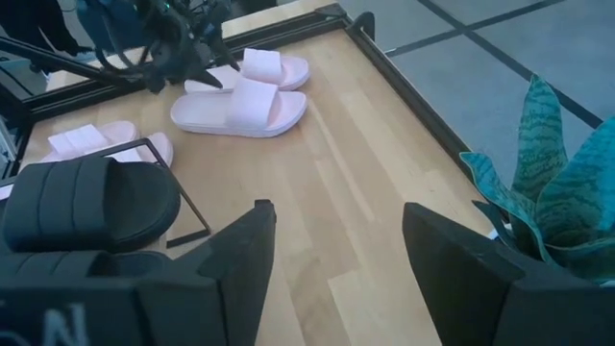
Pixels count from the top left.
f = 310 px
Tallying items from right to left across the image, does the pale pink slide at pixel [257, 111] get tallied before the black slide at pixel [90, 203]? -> Yes.
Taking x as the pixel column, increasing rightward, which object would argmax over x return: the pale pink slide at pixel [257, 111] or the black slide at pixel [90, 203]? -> The pale pink slide.
